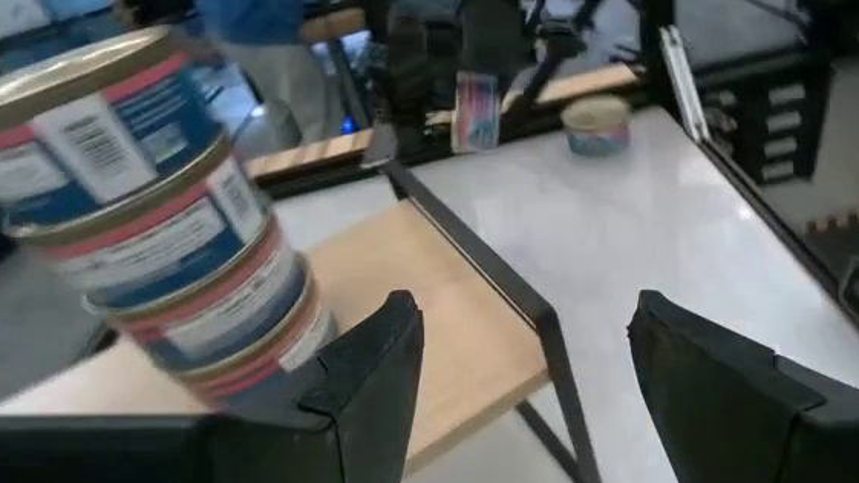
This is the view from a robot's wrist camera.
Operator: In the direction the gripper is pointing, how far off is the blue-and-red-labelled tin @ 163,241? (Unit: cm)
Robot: The blue-and-red-labelled tin @ 163,241 is 7.7 centimeters ahead.
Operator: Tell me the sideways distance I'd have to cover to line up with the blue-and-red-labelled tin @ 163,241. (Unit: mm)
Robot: Roughly 131 millimeters left.
